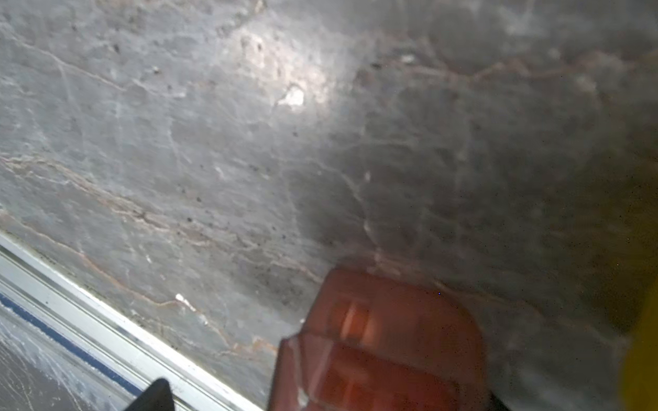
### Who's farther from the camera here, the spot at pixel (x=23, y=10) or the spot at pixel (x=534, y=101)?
the spot at pixel (x=23, y=10)

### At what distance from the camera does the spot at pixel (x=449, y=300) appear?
8.4 centimeters

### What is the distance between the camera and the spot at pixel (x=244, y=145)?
8.3 centimeters

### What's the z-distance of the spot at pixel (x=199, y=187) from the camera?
9.6 centimeters

